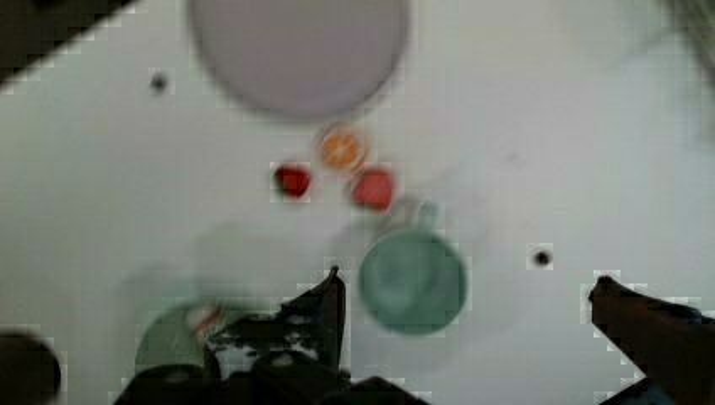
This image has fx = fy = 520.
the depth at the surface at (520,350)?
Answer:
59.5 cm.
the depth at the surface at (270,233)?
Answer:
61.0 cm.
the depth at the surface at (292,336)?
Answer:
11.4 cm.
